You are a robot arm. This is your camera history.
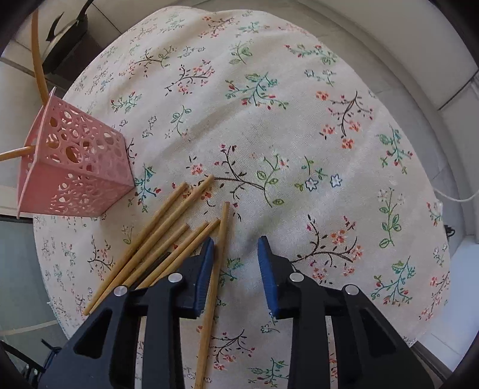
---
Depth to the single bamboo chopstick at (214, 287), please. about 4.8 inches
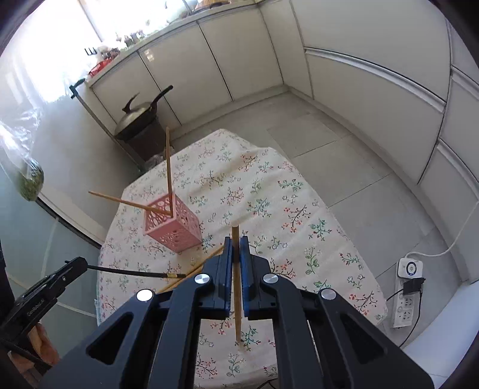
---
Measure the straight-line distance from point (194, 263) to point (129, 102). about 38.1 inches
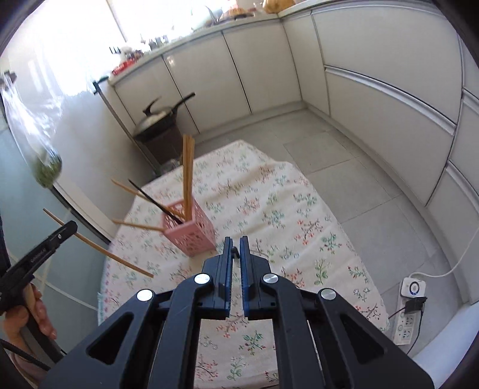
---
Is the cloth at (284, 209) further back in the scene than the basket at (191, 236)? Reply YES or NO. YES
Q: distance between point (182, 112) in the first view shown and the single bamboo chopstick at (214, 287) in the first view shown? about 5.8 inches
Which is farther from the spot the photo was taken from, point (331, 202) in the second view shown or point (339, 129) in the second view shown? point (339, 129) in the second view shown
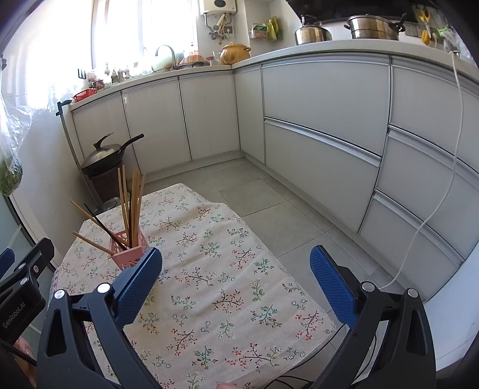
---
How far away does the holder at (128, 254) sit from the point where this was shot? about 11.6 inches
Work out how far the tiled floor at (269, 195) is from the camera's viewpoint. about 41.4 inches
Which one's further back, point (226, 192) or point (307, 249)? point (226, 192)
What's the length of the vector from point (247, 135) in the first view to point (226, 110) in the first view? about 1.2 inches
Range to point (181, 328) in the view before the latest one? about 1.9 inches
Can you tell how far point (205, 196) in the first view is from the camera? about 5.3 inches
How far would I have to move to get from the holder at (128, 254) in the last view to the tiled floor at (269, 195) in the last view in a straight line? about 34.0 inches
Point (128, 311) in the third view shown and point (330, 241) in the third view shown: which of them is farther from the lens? point (330, 241) in the third view shown
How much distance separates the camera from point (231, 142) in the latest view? about 56.0 inches
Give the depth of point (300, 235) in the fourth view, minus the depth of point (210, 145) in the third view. -20.2 inches
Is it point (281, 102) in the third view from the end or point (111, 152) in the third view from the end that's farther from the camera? point (281, 102) in the third view from the end
